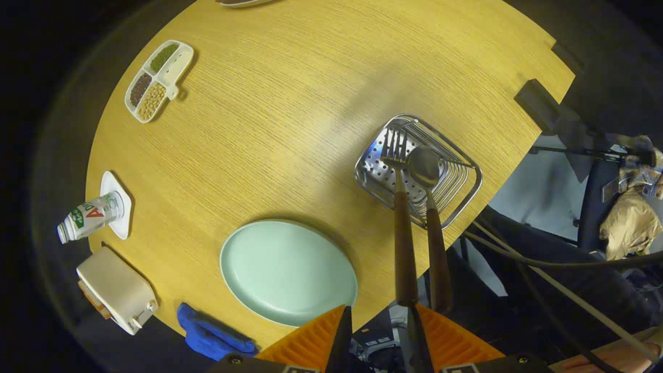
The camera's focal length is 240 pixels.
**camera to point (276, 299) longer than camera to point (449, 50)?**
yes

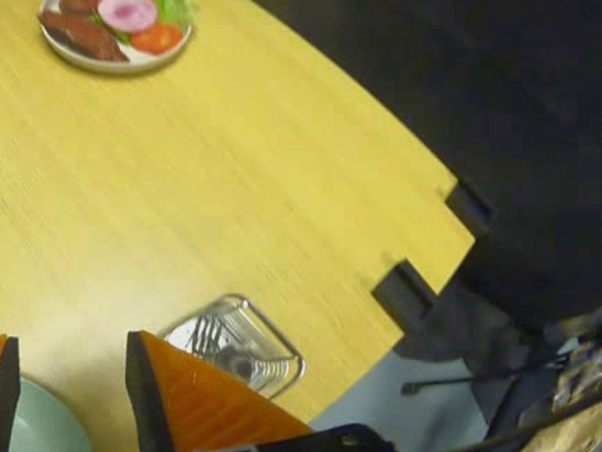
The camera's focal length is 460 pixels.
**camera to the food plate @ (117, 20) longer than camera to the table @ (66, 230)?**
yes

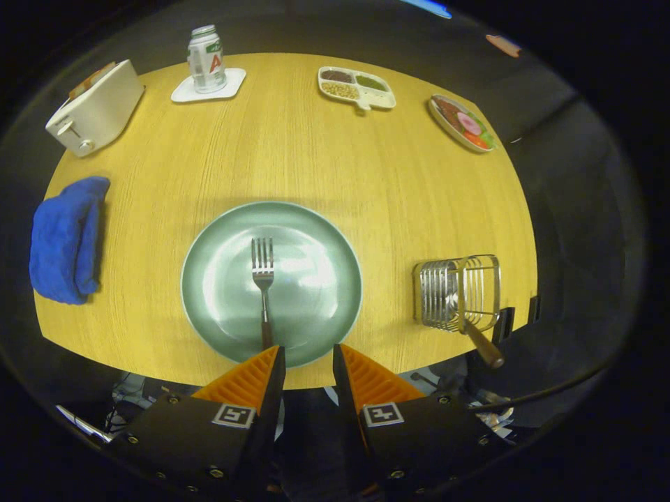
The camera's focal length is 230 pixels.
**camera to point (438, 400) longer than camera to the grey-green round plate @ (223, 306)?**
no

